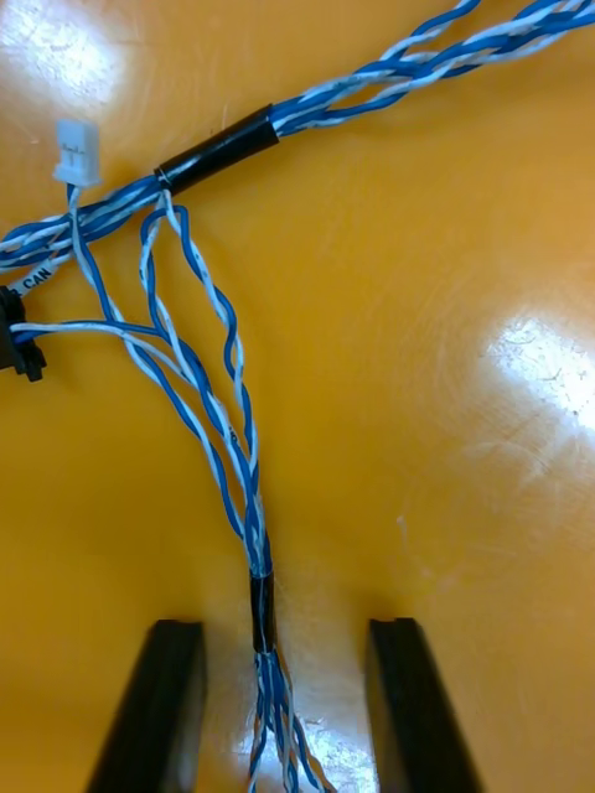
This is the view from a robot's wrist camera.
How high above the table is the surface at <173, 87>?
0.0 centimetres

